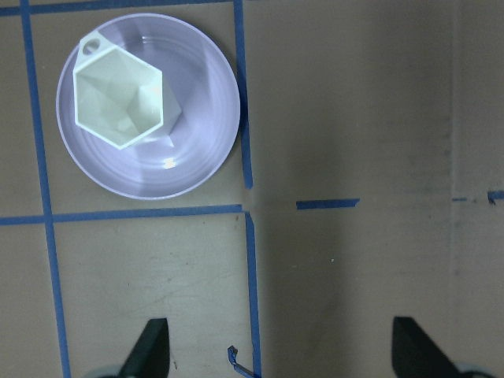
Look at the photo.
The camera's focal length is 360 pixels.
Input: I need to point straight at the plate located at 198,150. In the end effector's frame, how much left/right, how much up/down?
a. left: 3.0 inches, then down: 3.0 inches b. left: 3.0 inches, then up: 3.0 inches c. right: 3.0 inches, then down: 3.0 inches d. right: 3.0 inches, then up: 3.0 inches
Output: b. left: 3.0 inches, then up: 3.0 inches
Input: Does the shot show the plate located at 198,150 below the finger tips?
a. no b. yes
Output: a. no
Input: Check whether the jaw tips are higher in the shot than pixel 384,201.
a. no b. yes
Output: a. no
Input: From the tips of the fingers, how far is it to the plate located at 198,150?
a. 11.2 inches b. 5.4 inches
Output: a. 11.2 inches
